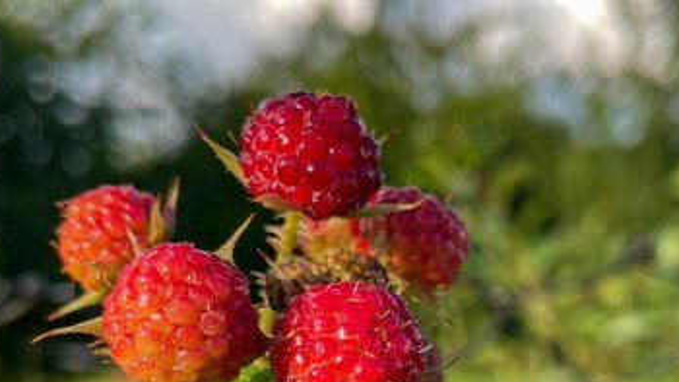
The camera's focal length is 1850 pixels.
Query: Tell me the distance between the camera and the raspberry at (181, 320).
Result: 19.1 cm.
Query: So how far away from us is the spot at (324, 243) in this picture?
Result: Around 22.4 cm.
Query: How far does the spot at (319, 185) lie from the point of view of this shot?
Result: Roughly 20.7 cm.
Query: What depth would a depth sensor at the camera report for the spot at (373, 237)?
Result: It's 22.7 cm away.
